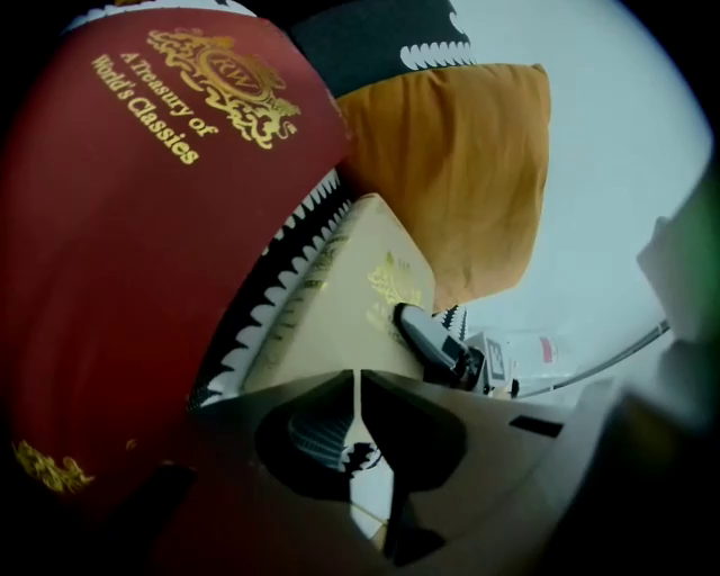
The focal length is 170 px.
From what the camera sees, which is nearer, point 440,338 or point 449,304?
point 440,338

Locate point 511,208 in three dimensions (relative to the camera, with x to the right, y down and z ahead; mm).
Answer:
(228, -119, 192)

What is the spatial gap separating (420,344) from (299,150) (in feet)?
0.57

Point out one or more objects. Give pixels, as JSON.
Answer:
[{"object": "red book", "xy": [125, 248]}]

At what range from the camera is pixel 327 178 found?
17.1 centimetres

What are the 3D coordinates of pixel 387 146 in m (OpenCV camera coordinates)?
(0.030, -0.154, 0.153)

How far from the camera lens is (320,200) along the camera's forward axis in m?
0.16

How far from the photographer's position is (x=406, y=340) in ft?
0.51

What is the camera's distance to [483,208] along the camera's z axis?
0.650 feet

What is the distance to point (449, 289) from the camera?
1.067ft

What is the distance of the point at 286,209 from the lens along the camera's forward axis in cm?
6.6

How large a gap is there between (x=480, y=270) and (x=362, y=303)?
285mm

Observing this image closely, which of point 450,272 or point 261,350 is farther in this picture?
point 450,272

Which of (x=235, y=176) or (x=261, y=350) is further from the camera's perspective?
(x=261, y=350)

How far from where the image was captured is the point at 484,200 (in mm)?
189

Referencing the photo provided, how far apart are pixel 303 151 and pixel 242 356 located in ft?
0.39

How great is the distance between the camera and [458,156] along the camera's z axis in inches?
5.98
